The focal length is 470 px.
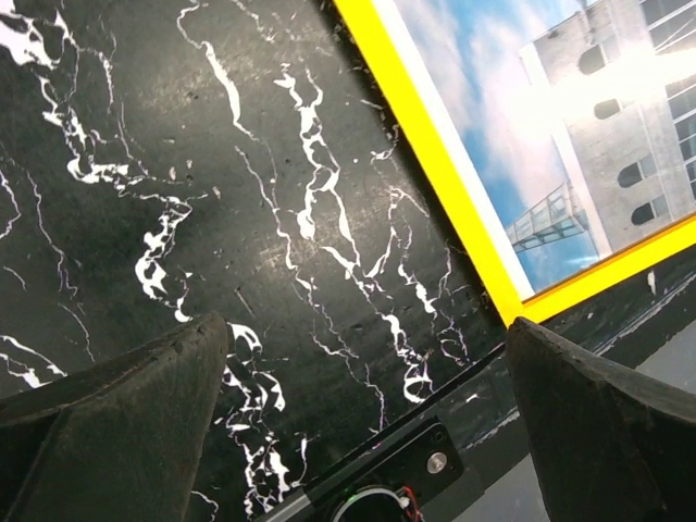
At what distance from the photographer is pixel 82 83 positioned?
0.27 metres

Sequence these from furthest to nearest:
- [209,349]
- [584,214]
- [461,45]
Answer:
[584,214] → [461,45] → [209,349]

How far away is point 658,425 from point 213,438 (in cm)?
32.3

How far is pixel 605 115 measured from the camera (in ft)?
1.09

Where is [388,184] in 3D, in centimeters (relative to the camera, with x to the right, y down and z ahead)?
(3.1, -5.7, 35.0)

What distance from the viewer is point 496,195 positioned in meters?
0.35

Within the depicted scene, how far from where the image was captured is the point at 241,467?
1.152 ft

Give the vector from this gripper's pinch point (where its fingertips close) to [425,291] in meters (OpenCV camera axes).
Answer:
(0.058, 0.006, 0.231)

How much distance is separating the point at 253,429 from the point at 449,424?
0.582 ft

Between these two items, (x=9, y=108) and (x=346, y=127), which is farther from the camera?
(x=346, y=127)

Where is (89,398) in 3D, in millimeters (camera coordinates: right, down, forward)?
(-44, 23, 81)

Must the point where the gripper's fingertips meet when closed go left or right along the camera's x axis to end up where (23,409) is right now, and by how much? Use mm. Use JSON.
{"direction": "left", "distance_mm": 57}

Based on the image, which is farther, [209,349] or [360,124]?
[360,124]

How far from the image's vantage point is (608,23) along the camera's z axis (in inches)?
12.18

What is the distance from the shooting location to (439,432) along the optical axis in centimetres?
41.0

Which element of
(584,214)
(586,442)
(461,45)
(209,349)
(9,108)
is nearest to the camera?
(586,442)

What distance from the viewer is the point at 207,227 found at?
12.21 inches

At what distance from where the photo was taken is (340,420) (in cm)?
37.4

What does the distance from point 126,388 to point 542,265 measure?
0.35 m

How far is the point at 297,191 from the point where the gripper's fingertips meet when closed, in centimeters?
19.4

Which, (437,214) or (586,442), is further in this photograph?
(437,214)

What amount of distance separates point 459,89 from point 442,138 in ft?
0.11

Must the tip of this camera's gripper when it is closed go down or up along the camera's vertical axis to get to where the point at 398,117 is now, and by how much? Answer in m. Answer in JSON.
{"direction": "up", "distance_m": 0.118}

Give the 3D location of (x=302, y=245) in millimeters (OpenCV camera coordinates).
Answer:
(-31, -11, 335)

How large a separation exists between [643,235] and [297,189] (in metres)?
0.28

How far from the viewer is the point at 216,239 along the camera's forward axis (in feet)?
1.03

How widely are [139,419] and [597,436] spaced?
9.0 centimetres
